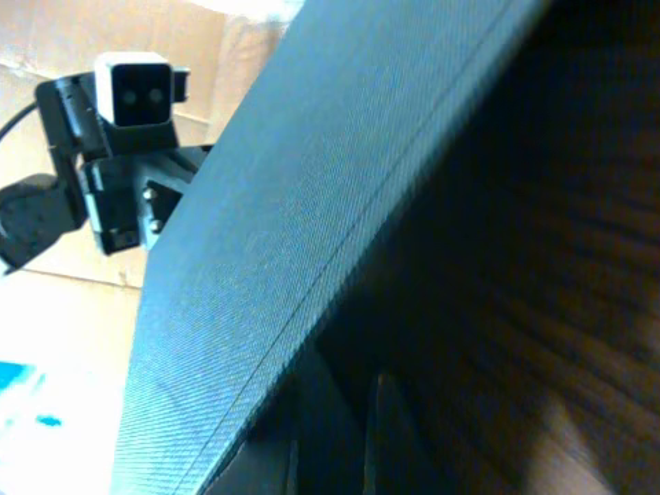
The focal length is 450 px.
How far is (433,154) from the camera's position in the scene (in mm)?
72

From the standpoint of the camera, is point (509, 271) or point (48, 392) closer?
point (509, 271)

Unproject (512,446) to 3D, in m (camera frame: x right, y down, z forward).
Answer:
(0.040, 0.044, 0.101)

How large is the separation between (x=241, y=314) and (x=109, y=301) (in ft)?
3.157

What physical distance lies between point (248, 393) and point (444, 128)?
0.055 metres

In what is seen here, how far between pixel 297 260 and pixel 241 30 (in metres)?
0.602

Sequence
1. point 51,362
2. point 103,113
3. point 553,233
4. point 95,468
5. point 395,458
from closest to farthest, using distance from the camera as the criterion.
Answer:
point 395,458 → point 553,233 → point 103,113 → point 51,362 → point 95,468

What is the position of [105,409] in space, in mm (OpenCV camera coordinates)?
(-535, 385, 1021)

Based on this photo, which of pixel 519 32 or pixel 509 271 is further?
pixel 509 271

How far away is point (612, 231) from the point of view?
8.6 centimetres

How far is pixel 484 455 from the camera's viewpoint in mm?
108

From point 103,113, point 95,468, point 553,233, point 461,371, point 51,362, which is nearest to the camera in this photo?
point 553,233

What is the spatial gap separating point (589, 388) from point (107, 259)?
3.181ft

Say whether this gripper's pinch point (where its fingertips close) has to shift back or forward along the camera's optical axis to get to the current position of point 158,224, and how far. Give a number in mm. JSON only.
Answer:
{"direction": "forward", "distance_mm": 189}

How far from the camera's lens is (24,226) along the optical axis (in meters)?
0.331

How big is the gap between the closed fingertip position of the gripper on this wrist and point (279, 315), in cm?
2.5

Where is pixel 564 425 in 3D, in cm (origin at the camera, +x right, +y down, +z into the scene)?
(4.6, 3.5, 9.0)

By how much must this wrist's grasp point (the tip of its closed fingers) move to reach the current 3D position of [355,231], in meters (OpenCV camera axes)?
(0.012, -0.037, -0.018)

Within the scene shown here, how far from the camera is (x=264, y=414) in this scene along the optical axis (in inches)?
2.81

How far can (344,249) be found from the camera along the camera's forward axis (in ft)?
0.253

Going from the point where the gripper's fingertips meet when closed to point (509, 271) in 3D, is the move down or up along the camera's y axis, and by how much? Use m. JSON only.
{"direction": "up", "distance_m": 0.029}

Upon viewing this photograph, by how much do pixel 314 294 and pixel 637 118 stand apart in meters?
0.067

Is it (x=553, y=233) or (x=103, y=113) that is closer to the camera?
(x=553, y=233)

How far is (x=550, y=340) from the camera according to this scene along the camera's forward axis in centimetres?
9.5

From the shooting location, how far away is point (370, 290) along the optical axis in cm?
16.7

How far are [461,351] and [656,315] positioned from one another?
1.93 inches

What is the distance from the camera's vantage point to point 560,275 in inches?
3.74
